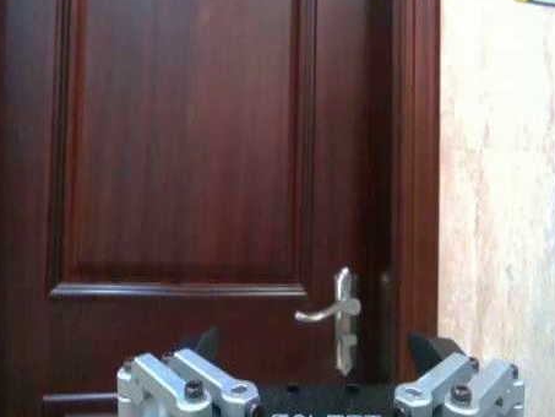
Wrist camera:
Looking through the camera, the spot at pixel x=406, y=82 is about 65.1 centimetres away.
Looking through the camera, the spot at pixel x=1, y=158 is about 66.7 centimetres away.
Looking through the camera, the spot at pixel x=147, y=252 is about 69.2 centimetres away.
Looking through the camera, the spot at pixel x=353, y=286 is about 72.3 centimetres away.
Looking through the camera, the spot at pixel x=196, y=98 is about 71.4 centimetres away.
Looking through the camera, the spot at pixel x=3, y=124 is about 67.0 centimetres away.
